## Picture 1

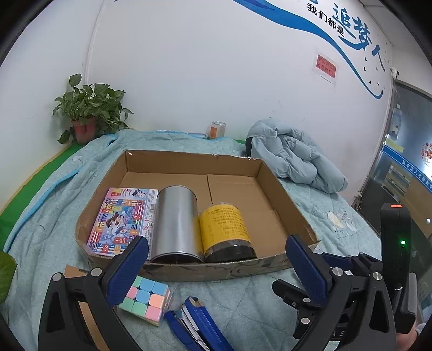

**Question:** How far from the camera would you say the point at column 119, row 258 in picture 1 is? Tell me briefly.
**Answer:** 3 inches or so.

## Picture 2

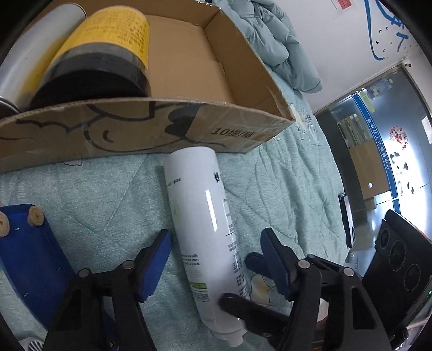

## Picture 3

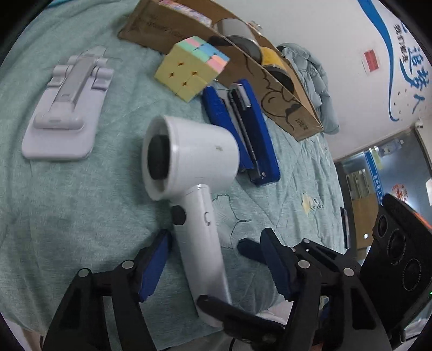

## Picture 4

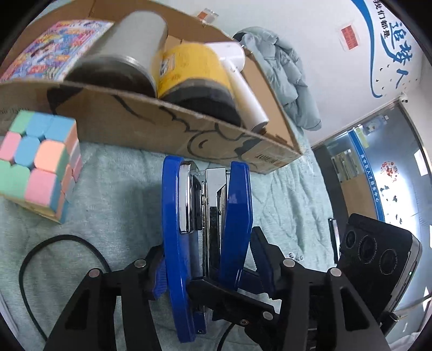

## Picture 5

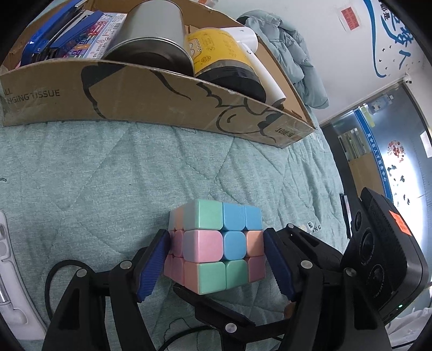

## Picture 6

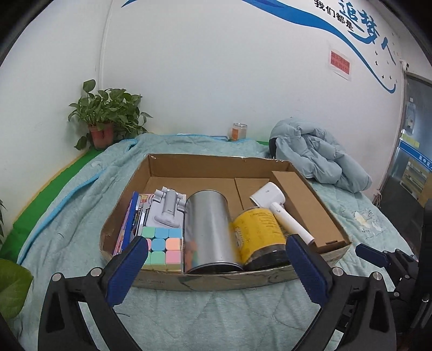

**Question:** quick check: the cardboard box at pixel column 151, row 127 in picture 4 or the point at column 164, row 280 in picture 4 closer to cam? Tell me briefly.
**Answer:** The point at column 164, row 280 in picture 4, I think.

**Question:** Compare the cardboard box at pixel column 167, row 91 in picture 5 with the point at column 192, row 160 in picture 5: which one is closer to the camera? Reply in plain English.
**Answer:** Looks like the cardboard box at pixel column 167, row 91 in picture 5.

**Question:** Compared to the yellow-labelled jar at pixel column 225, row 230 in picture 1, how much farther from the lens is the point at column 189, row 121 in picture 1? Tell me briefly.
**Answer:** by 27 inches

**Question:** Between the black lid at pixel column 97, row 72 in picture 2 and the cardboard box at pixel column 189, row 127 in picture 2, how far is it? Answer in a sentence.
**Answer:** The distance is about 3 inches.

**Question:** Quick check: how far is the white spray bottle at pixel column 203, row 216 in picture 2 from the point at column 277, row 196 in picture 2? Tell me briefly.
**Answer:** Approximately 6 inches.

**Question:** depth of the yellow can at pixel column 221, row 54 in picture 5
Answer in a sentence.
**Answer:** It's roughly 5 inches from the lens.

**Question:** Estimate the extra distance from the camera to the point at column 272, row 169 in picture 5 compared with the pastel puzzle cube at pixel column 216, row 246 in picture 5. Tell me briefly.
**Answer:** About 6 inches.

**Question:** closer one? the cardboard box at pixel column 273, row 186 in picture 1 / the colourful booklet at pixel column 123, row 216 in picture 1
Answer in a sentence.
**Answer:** It looks like the colourful booklet is nearer.

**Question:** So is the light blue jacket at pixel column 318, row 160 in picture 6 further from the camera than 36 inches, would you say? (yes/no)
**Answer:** no

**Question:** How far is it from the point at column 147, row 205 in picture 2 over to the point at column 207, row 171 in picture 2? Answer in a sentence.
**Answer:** It's about 2 inches.

